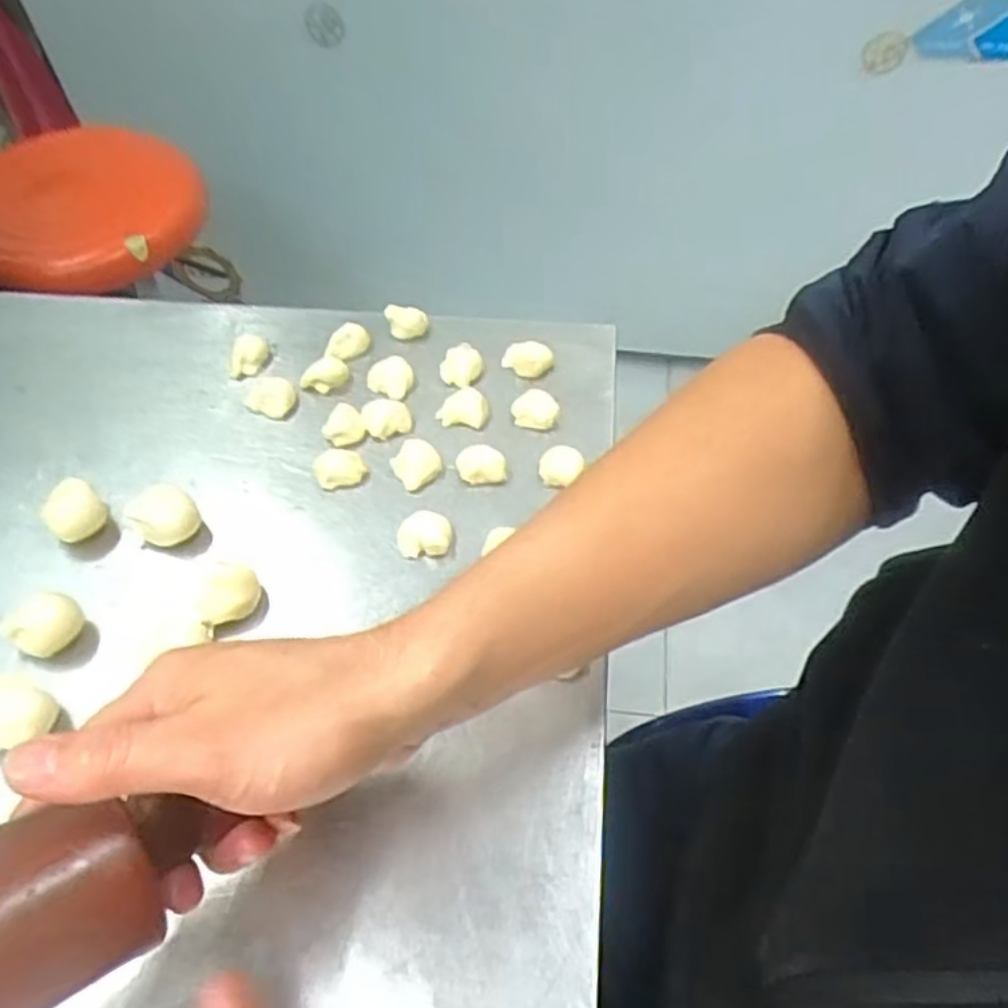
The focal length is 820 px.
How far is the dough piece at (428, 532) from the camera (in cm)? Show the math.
Edges: (396, 534), (454, 534)
True size ~ 3.2 cm
Size in the image = 454 - 396 = 58 px
Depth = focal length * true size / size in the image = 820 * 3.2 / 58 = 45.2 cm
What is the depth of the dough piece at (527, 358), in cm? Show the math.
Edges: (501, 360), (554, 360)
True size ~ 3.5 cm
Size in the image = 554 - 501 = 53 px
Depth = focal length * true size / size in the image = 820 * 3.5 / 53 = 54.2 cm
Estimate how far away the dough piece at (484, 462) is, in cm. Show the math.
Edges: (455, 465), (506, 465)
True size ~ 3.0 cm
Size in the image = 506 - 455 = 51 px
Depth = focal length * true size / size in the image = 820 * 3.0 / 51 = 48.2 cm
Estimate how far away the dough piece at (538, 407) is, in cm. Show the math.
Edges: (510, 410), (560, 410)
True size ~ 3.1 cm
Size in the image = 560 - 510 = 50 px
Depth = focal length * true size / size in the image = 820 * 3.1 / 50 = 50.8 cm
